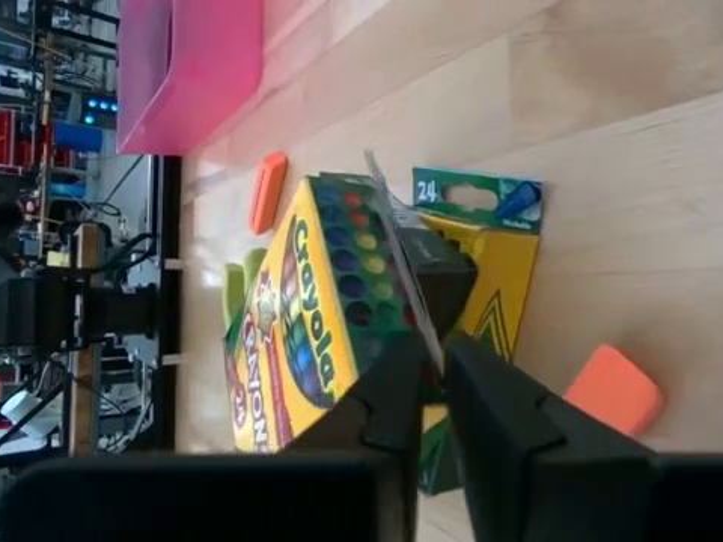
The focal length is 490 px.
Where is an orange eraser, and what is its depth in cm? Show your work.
Position in the image: (270, 179)
Edge pixels: (257, 234), (277, 152)
Apparent size = √((277 - 257)² + (234 - 152)²) = 84 px
Real size ≈ 5.8 cm
Depth = focal length × real size / apparent size = 490 × 5.8 / 84 = 33.8 cm
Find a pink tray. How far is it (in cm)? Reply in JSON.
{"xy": [190, 39], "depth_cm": 33.6}
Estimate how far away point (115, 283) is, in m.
0.54
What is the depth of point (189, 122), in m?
0.44
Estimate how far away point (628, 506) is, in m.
0.04
